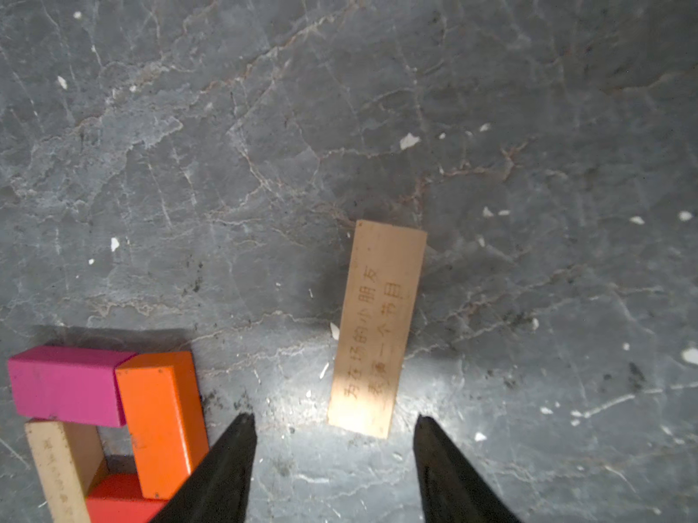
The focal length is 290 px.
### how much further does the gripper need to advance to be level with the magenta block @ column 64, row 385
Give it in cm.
3.3cm.

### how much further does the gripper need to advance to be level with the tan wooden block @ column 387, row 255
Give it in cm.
2.9cm.

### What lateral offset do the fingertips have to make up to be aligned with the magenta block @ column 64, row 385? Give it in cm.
Left 12.7cm.

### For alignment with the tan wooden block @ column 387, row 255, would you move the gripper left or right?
Right.

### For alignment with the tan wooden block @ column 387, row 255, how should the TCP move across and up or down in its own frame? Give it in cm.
Right 1.6cm, up 4.4cm.

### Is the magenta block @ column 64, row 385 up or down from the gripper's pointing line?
Down.

